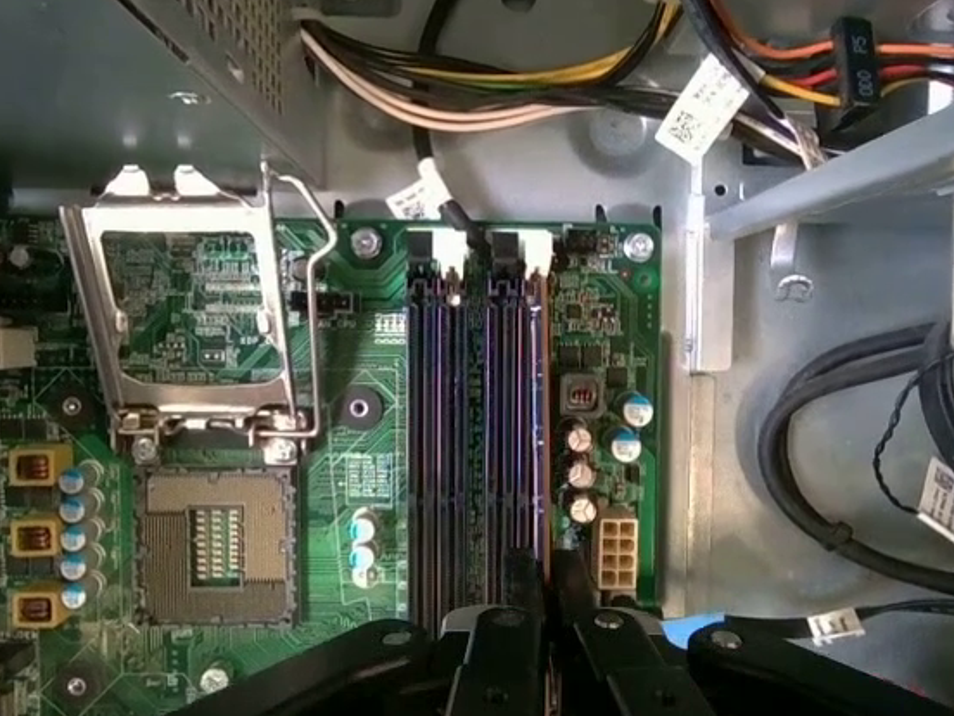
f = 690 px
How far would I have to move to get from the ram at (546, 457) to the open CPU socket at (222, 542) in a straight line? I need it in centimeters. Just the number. 8.9
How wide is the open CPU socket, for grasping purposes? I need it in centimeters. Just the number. 4.0
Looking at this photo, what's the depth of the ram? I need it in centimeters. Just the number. 16.9
